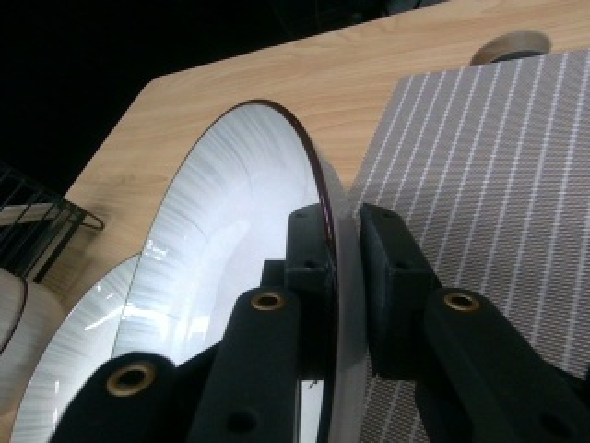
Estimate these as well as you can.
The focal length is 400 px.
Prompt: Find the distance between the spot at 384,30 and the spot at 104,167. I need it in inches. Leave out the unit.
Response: 16.0

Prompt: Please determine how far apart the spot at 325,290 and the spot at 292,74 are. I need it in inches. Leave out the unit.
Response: 14.8

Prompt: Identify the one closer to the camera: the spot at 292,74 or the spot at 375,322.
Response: spot at 375,322

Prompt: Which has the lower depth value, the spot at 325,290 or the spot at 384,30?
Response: spot at 325,290

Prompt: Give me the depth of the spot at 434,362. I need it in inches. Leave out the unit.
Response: 2.7

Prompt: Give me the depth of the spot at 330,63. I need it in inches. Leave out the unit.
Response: 15.2

